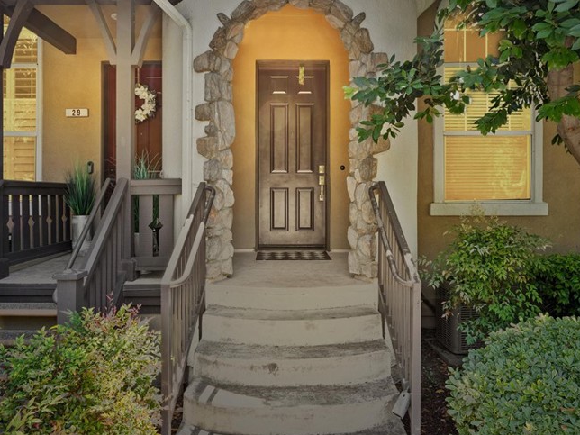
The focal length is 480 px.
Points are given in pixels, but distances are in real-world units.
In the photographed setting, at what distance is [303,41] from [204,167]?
2251mm

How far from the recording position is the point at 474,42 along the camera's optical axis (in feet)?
17.3

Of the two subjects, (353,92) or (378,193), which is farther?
(378,193)

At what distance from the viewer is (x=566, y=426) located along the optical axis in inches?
98.5

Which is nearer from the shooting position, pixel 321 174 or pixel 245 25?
pixel 245 25

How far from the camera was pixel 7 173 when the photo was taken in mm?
5929

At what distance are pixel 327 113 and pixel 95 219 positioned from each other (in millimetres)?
2921

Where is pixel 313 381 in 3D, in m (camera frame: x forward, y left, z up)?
(3.53, -0.17, -1.17)

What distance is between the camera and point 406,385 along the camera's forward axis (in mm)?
3365

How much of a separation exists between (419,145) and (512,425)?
10.5ft

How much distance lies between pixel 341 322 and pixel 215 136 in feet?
6.36

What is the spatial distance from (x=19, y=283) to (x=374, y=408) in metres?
2.99

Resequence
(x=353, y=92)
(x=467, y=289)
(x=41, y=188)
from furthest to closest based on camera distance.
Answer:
(x=41, y=188) → (x=467, y=289) → (x=353, y=92)

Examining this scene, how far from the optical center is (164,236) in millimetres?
4518

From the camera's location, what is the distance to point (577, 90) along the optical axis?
2693 mm

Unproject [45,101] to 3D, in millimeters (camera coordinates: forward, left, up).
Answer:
(5916, 3042, 1450)

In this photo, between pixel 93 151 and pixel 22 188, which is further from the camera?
pixel 93 151

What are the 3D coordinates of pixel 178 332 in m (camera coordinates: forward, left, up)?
(3.37, 0.77, -0.79)

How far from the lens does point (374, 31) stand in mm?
4236

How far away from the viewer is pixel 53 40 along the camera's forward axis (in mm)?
5445

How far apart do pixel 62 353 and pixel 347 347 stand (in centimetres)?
202

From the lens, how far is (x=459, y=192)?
527 cm

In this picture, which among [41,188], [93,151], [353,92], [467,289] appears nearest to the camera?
[353,92]
